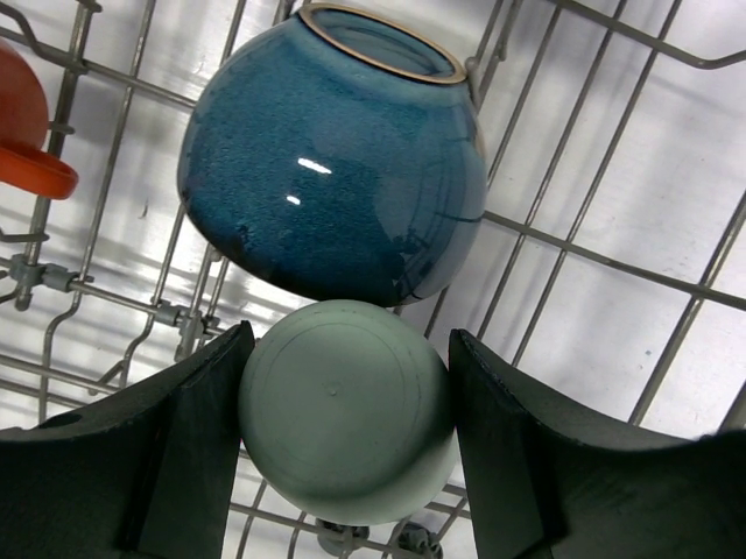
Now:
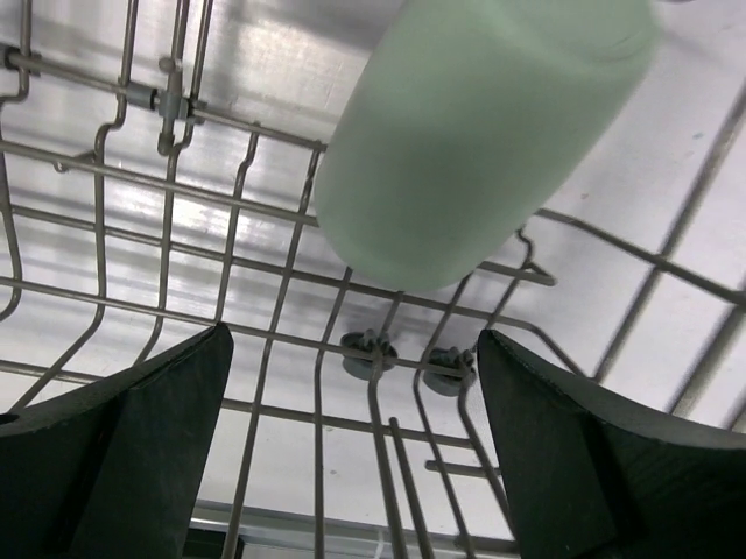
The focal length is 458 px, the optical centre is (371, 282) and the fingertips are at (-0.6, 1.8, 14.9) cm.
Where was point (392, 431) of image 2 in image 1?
out of view
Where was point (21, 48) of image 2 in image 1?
[80, 273]
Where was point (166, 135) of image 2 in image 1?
[182, 351]
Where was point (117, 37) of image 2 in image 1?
[156, 254]
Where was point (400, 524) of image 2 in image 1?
out of view
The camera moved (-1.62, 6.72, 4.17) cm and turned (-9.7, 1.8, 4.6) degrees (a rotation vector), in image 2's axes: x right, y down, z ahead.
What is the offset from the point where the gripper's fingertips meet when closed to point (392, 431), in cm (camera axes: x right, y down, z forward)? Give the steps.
In image 1: out of view, so can't triangulate
Estimated depth ≈ 22.5 cm
Right of the camera = (x - centre x) × depth / focal length = (392 - 371) × 22.5 / 458 = 1.0 cm
Down from the camera = (y - centre y) × depth / focal length = (431 - 282) × 22.5 / 458 = 7.3 cm
From the fingertips = (right, down, depth) - fingertips = (1.0, 7.3, 22.5) - (-0.6, 1.8, 14.9) = (1.6, 5.5, 7.6) cm
Between the fingers? no
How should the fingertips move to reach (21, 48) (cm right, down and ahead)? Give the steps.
In image 1: (80, 273)
Lens distortion: small
Without the rotation = (80, 273) rotated by (9.7, -1.8, -4.6) degrees = (52, 219)
Shift in y = 219 - 48 = 171 px
Pixels from centre = 219 - 282 = -63 px
Depth = (focal length × move down - pixels from centre × move ahead) / shift = (458 × 6.72 - (-63) × 4.17) / 171 = (3077.76 - (-262.71)) / 171 = 3340.47 / 171 = 19.5 cm
Right of the camera ≈ -15.1 cm
Down from the camera ≈ -10.1 cm
From the fingertips = (right, down, depth) - fingertips = (-15.1, -10.1, 19.5) - (-0.6, 1.8, 14.9) = (-14.5, -11.9, 4.6) cm
Between the fingers? no
